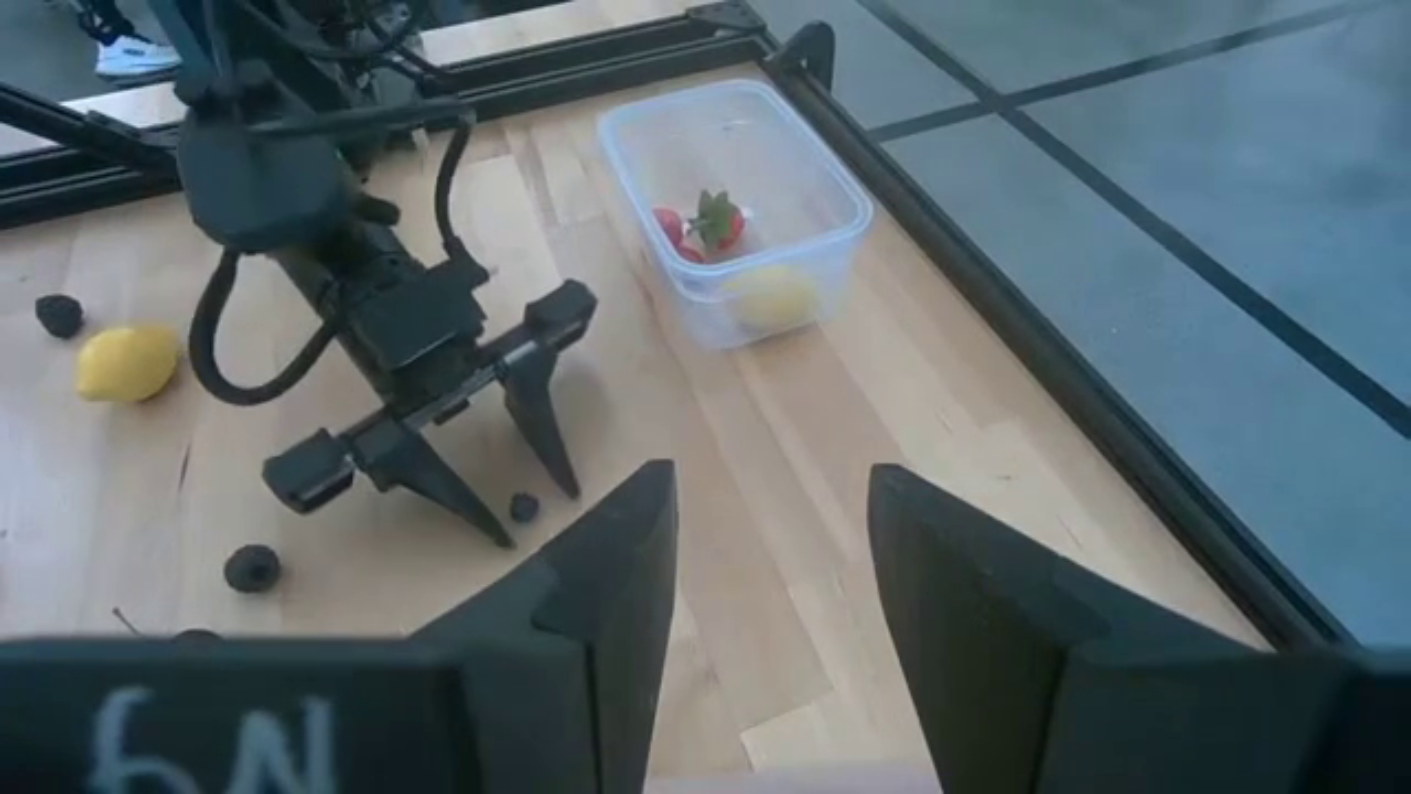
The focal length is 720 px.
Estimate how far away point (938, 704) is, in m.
0.083
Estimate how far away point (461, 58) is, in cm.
71.0
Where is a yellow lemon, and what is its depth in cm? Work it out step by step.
Pixel: (128, 353)
Opposite edges: (127, 327), (127, 400)
Apparent size = 400 - 327 = 73 px
Real size ≈ 4.4 cm
Depth = focal length × real size / apparent size = 720 × 4.4 / 73 = 43.4 cm
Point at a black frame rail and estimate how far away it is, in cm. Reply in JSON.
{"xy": [60, 184], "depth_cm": 55.2}
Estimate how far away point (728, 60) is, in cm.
68.0
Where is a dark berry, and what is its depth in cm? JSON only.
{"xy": [56, 307], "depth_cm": 46.5}
